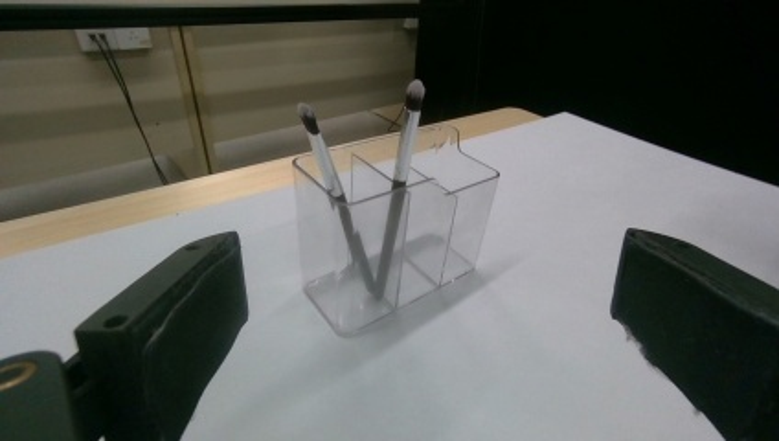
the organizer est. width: 13.3 cm
